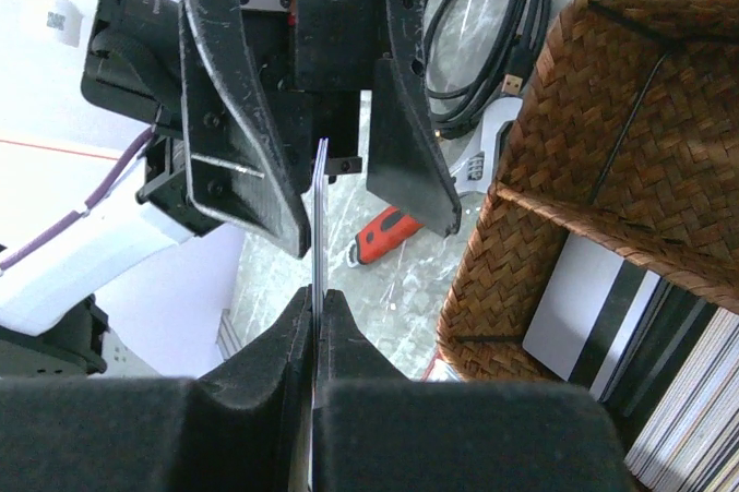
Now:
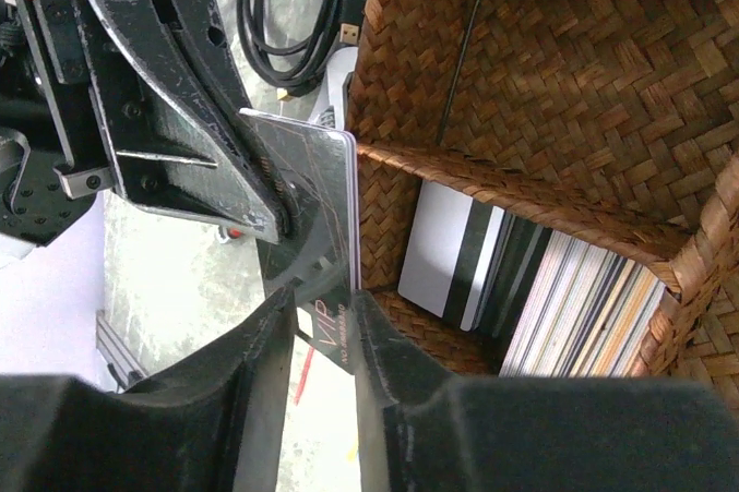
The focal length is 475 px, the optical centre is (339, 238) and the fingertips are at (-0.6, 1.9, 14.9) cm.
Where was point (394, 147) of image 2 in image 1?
[544, 199]
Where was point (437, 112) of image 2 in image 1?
[594, 170]
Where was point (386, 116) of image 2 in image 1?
[541, 167]
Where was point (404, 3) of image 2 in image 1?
[577, 60]
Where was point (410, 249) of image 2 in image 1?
[543, 304]
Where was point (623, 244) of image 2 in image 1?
out of view
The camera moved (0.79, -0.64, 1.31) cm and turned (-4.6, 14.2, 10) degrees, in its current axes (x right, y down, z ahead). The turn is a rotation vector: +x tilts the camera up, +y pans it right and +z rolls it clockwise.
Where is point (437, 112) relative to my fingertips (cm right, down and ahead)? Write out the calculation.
Same point in image 1: (594, 170)
Lens distortion: small
With the camera's turn undone = (594, 170) rotated by (4.6, -14.2, -10) degrees = (444, 108)
Disparity in x = 444 - 437 = 7 px, too small to triangulate
Estimated depth ≈ 27.4 cm
Right of the camera = (x - centre x) × depth / focal length = (437 - 339) × 27.4 / 475 = 5.7 cm
Down from the camera = (y - centre y) × depth / focal length = (112 - 238) × 27.4 / 475 = -7.3 cm
Offset = (right, down, depth) - fingertips = (5.7, -7.3, 27.4) - (-0.6, 1.9, 14.9) = (6.3, -9.2, 12.5) cm
If I closed now, would that point be between the fingertips? no
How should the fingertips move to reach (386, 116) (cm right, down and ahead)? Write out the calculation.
Same point in image 1: (541, 167)
Lens distortion: small
With the camera's turn undone = (541, 167) rotated by (4.6, -14.2, -10) degrees = (398, 111)
Disparity in x = 398 - 386 = 12 px
Pixels from centre = 398 - 339 = 59 px
Depth = (focal length × move right - pixels from centre × move ahead) / disparity = (475 × 0.79 - 59 × 1.31) / 12 = (375.25 - 77.29) / 12 = 297.96 / 12 = 24.8 cm
Right of the camera = (x - centre x) × depth / focal length = (386 - 339) × 24.8 / 475 = 2.5 cm
Down from the camera = (y - centre y) × depth / focal length = (116 - 238) × 24.8 / 475 = -6.4 cm
Offset = (right, down, depth) - fingertips = (2.5, -6.4, 24.8) - (-0.6, 1.9, 14.9) = (3.1, -8.3, 9.9) cm
If I closed now, would that point be between the fingertips? no
